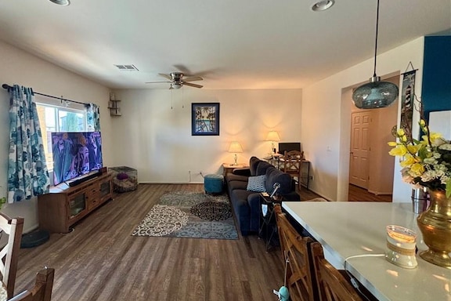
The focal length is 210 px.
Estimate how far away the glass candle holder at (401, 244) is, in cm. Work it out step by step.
Endpoints: (401, 226), (401, 267)
Physical size ≈ 20.0 cm
Size in pixels = 267 - 226 = 41 px
Depth = focal length · physical size / size in pixels = 210 · 20.0 / 41 = 102.4 cm
